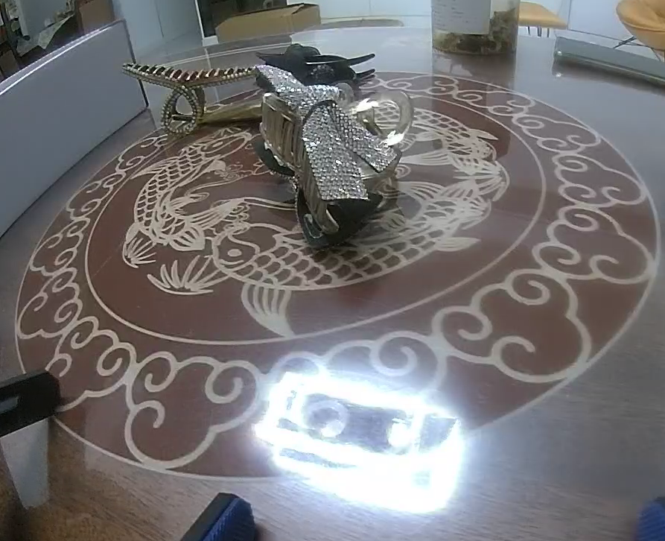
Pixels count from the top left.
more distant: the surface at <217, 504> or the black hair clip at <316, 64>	the black hair clip at <316, 64>
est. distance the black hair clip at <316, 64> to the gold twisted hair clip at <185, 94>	107mm
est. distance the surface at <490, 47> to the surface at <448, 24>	46mm
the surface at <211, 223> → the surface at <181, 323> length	69mm
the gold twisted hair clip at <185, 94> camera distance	334mm
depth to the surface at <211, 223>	237mm
